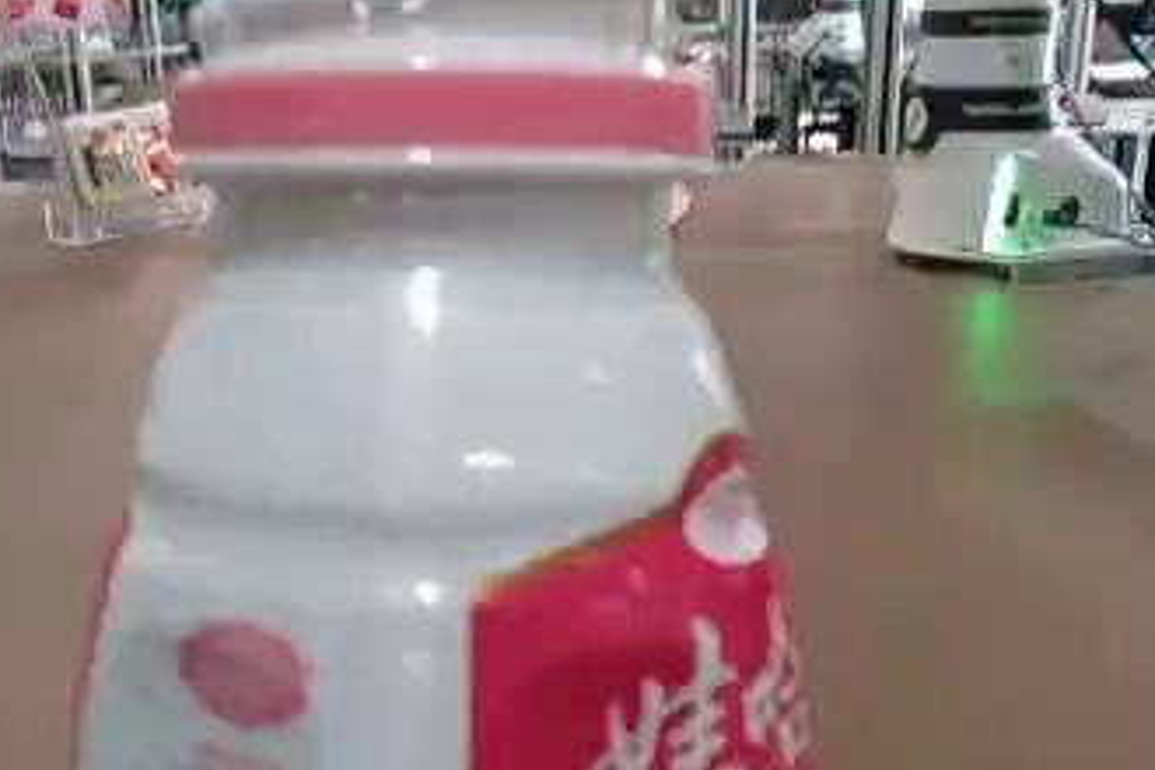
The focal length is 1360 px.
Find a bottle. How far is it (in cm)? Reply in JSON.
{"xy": [449, 677], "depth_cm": 8.4}
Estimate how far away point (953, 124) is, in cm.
112.8
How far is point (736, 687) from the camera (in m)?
0.090
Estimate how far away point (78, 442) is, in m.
0.758
